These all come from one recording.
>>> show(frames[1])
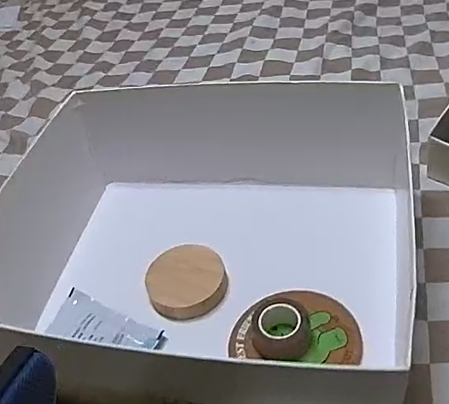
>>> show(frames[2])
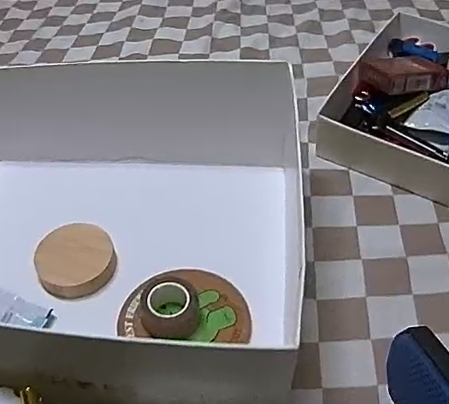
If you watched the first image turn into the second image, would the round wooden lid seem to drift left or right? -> Left
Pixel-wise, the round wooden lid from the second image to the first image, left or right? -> Right
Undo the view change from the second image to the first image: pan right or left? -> Right
